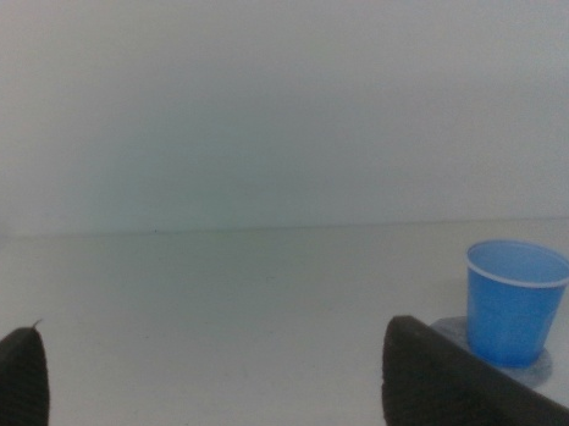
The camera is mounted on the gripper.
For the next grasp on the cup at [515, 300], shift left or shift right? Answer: right
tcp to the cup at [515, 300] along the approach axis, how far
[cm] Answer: 23.5 cm
